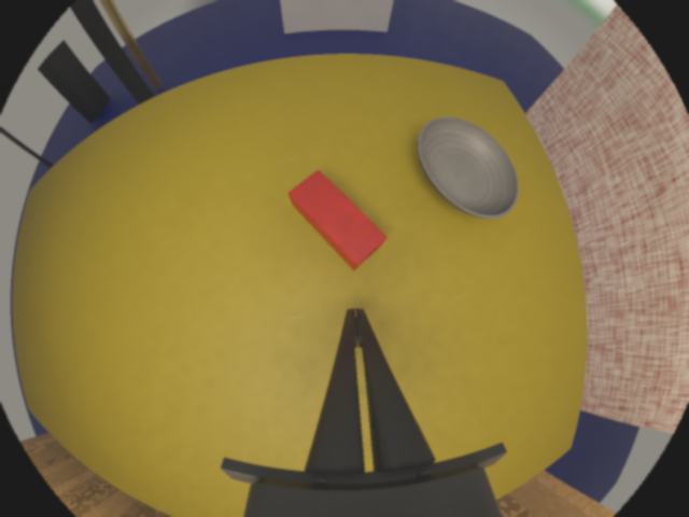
Query: Depth of the block at (336, 219) from the viewer? No need to be exact. Write numbers in words.
Result: One hundred eighty-two millimetres
Query: Answer this for the image: the bowl at (467, 168) closer to the camera than the spot at (494, 89)? Yes or no?
Result: Yes
Query: Tell me the distance from the viewpoint to the spot at (457, 282). No need to be exact. Write numbers in words.
Result: Two hundred six millimetres
Query: If I drew a straight line from the block at (336, 219) to the bowl at (467, 168), how long would it be? No need to be exact. Write numbers in words.
Result: One hundred seventy-three millimetres
